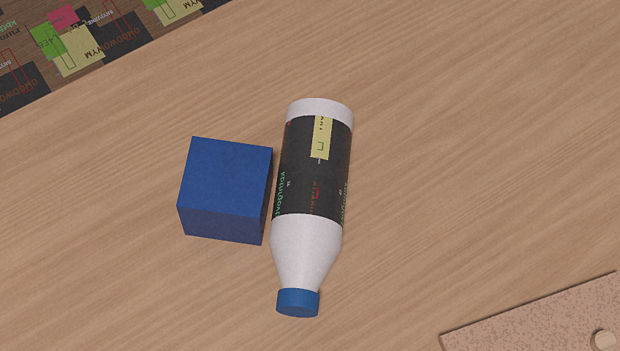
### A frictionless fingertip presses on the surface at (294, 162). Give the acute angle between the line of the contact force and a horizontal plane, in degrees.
56 degrees

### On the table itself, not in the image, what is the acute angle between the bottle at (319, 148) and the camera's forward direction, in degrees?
2 degrees

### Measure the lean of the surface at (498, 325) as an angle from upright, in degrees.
90 degrees

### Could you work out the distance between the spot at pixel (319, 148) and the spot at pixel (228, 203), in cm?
8.0 cm

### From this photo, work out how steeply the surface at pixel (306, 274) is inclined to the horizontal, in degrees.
27 degrees

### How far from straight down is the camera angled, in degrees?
24 degrees

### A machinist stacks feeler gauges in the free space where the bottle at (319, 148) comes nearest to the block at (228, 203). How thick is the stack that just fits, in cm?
0.4 cm

